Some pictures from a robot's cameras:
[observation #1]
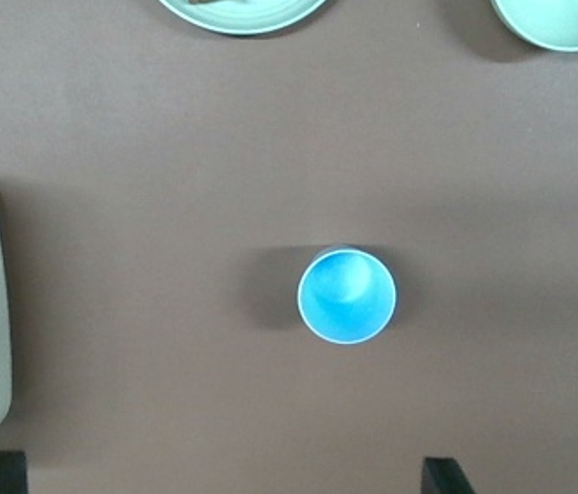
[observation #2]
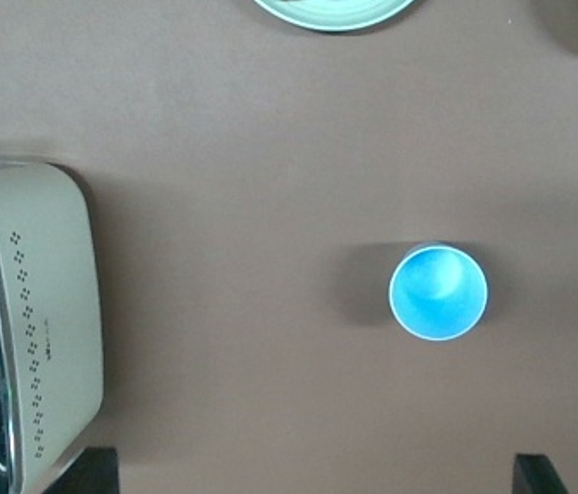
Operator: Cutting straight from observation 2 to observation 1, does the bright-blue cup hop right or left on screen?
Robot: Left.
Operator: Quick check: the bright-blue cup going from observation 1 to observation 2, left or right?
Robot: Right.
